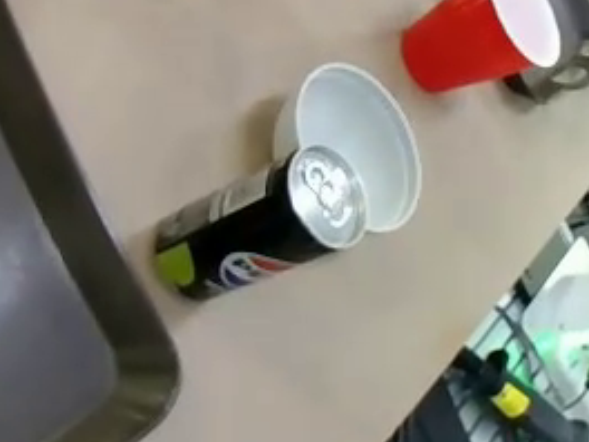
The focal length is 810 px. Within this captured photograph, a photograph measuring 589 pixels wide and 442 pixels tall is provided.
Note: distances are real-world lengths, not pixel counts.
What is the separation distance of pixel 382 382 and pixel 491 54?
0.26m

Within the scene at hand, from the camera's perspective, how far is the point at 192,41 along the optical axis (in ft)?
1.68

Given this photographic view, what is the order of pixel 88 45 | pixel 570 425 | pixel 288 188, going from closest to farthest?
pixel 288 188 < pixel 88 45 < pixel 570 425

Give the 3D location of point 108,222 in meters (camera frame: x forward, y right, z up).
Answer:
(0.431, -0.101, -0.001)

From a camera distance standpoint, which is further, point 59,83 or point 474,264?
point 474,264

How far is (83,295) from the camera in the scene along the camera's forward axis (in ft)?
1.34

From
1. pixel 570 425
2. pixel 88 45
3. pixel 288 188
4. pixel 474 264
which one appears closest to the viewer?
pixel 288 188

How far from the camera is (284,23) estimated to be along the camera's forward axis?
0.58 meters

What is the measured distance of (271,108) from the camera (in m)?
0.55

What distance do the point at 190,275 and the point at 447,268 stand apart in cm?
27.2

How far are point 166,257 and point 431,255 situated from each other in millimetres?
258

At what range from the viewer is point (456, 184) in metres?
0.67

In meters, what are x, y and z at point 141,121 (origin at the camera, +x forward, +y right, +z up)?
(0.466, -0.090, 0.057)

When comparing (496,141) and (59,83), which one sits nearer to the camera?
(59,83)

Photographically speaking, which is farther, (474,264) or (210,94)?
(474,264)

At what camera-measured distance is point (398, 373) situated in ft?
1.83

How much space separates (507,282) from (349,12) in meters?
0.27

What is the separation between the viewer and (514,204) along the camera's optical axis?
72.9 cm

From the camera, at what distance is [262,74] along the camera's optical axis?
1.798 ft

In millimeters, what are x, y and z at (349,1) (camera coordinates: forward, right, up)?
(642, 42, 179)

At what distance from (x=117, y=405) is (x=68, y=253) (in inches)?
3.15

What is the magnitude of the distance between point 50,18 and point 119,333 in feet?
0.58

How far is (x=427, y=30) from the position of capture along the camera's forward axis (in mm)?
638
